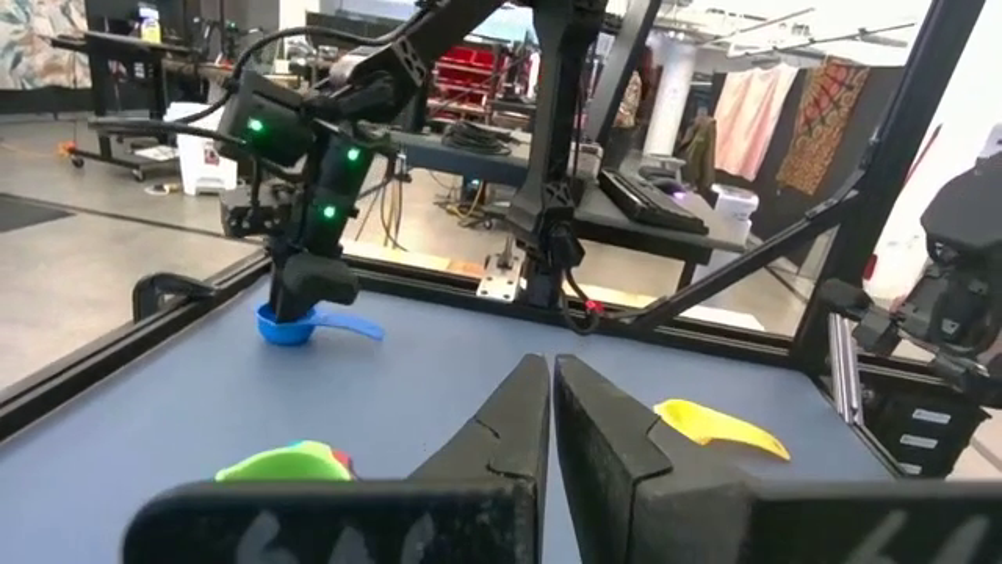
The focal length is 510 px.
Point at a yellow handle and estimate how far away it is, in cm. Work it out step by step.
Location: (708, 425)
Edges: (654, 408), (789, 457)
Span in the image = sqrt((789 - 654)^2 + (457 - 408)^2) = 144 px
Real span ≈ 13.5 cm
Distance = focal length * real span / span in the image = 510 * 13.5 / 144 = 47.8 cm
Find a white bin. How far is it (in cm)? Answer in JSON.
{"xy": [207, 169], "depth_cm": 360.6}
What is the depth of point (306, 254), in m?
0.49
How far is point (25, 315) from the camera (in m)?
1.92
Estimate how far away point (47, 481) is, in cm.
33.9
